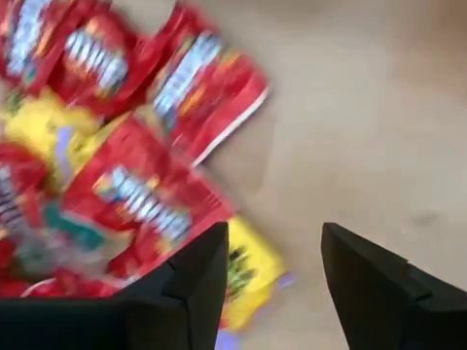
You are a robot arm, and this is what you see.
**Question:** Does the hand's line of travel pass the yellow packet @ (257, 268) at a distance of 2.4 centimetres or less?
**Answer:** no

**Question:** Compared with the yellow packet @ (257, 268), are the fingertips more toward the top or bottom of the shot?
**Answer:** top

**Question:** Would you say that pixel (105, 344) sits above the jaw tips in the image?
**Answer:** no

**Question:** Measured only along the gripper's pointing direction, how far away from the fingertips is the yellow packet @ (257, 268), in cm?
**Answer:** 5.3 centimetres

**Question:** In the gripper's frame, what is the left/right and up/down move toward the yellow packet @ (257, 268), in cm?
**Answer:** 0.4 centimetres to the left / 5.5 centimetres down

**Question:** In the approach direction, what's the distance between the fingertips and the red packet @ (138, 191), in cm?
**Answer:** 6.9 centimetres

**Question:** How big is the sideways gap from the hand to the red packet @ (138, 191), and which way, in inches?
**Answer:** 2.8 inches to the left

